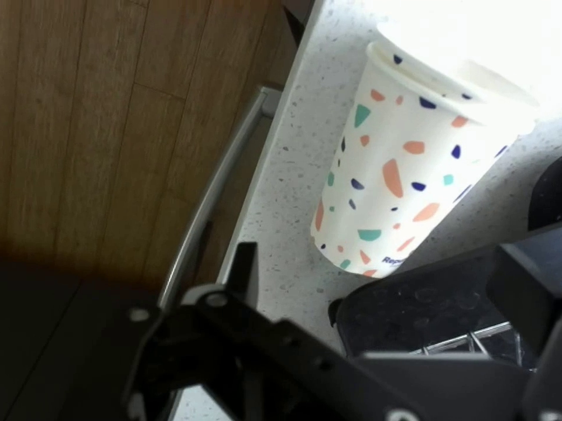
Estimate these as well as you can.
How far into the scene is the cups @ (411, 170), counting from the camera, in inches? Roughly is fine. 8 inches
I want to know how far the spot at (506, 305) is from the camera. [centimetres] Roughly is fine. 14 centimetres
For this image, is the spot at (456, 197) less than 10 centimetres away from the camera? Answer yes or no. No
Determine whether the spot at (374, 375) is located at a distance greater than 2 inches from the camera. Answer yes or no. Yes
